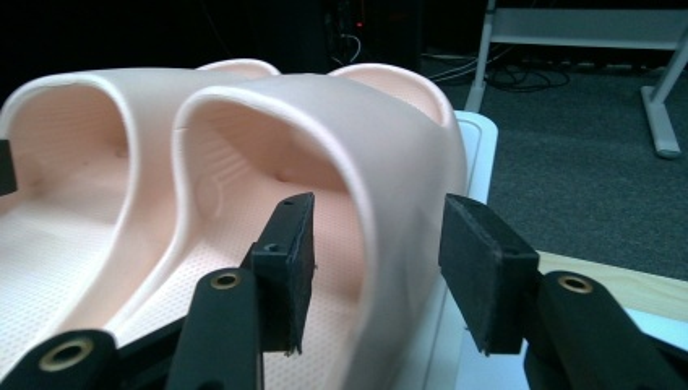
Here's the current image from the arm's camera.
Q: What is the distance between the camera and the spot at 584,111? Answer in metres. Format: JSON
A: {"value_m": 1.594}
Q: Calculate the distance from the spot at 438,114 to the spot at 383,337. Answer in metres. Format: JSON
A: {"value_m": 0.110}
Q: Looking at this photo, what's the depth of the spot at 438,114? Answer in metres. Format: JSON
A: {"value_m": 0.173}
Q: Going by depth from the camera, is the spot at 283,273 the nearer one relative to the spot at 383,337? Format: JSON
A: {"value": true}
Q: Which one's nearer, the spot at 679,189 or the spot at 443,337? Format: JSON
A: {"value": "spot at 443,337"}
